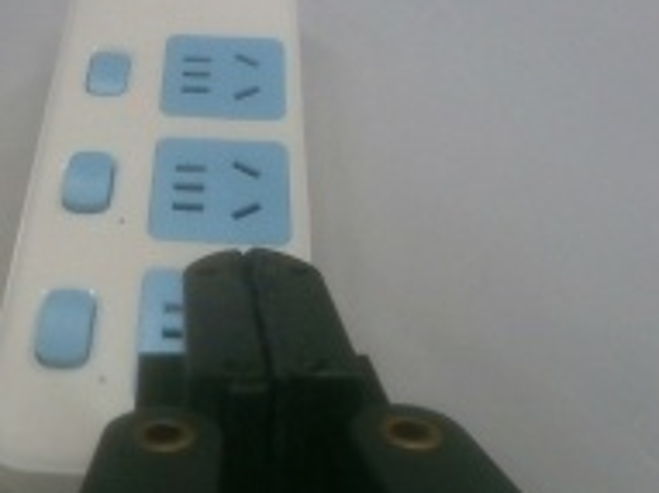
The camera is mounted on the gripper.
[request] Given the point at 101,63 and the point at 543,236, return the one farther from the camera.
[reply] The point at 543,236.
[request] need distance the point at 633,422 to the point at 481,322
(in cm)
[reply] ~4.2 centimetres.
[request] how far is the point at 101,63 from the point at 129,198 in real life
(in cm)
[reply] ~4.9 centimetres.
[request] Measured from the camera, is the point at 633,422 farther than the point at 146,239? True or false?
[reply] True.
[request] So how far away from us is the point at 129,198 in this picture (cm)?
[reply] ~17.7 centimetres.
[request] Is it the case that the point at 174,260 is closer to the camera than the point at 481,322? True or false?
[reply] True.
